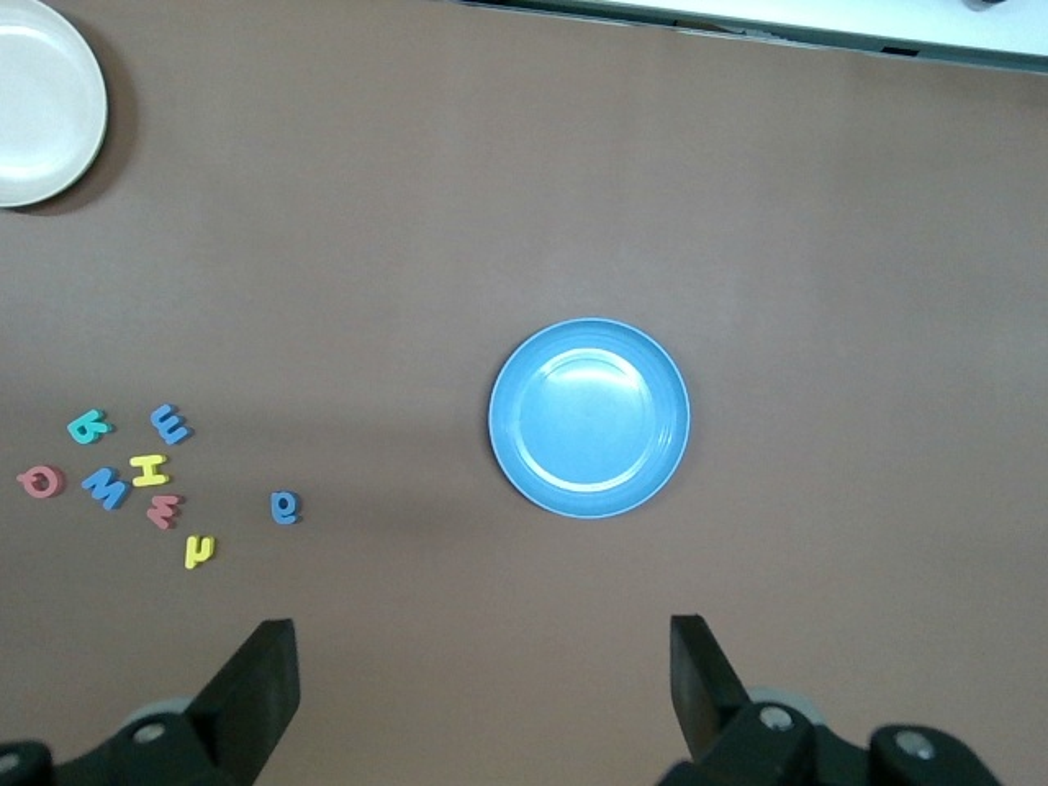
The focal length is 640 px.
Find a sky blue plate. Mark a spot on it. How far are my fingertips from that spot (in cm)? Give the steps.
Where the fingertips would meet: at (485, 626), depth ≈ 16.4 cm
Sky blue plate: at (587, 416), depth ≈ 63.9 cm
Ahead = object depth − fingertip depth = 63.9 − 16.4 = 47.5 cm
Right of the fingertips ≈ 7.1 cm
Down from the fingertips ≈ -3.8 cm
Total distance = √(ahead² + right² + down²) = √(47.5² + 7.1² + (-3.8)²) = 48.2 cm
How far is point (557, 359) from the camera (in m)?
0.64
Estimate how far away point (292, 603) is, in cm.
64.6
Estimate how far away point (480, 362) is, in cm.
63.9
